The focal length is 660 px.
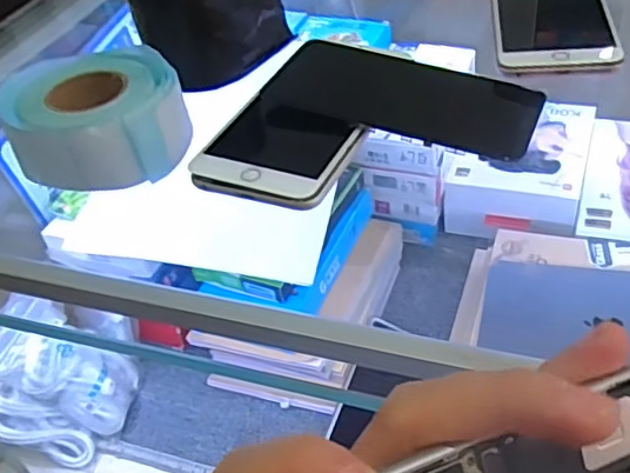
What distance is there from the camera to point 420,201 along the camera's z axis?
0.676 meters

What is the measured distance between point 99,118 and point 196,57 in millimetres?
100

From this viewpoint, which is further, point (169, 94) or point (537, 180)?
point (537, 180)

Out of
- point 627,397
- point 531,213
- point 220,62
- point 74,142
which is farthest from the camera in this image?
point 531,213

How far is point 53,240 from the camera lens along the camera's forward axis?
0.587 metres

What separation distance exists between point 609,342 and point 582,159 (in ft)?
1.937

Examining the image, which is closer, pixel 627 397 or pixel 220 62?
pixel 627 397

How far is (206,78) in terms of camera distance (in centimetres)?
45.0

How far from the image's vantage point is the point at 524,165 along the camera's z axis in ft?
2.222

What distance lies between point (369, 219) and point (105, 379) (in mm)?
293

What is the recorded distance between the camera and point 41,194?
2.009 feet

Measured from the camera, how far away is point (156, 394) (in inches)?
23.73

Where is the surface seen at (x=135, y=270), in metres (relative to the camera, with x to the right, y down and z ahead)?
(-0.149, 0.031, 0.576)

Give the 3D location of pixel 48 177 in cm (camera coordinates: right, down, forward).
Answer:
(-14.5, -3.1, 38.7)

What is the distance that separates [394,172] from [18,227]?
35.9cm

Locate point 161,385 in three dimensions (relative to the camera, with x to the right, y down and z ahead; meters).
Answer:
(-0.140, 0.138, 0.611)

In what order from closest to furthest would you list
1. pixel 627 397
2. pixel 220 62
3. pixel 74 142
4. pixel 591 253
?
pixel 627 397
pixel 74 142
pixel 220 62
pixel 591 253

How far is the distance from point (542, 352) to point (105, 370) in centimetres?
37.6

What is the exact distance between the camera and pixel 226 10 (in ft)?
1.412

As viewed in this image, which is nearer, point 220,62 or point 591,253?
point 220,62

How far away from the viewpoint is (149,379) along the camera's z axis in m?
0.624

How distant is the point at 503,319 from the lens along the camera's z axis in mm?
524

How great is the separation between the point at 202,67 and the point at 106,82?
0.072 meters
